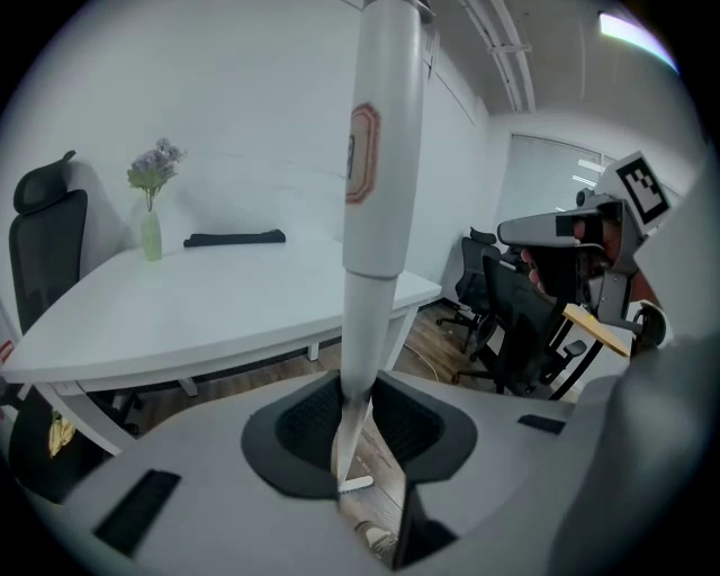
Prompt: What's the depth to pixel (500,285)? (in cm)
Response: 73.3cm

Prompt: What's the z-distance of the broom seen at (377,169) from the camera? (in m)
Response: 0.052m

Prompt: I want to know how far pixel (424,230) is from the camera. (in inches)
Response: 51.7in

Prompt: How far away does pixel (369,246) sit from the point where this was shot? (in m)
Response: 0.061m

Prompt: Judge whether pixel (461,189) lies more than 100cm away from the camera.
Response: Yes

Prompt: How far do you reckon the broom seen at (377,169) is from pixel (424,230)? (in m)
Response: 1.445m

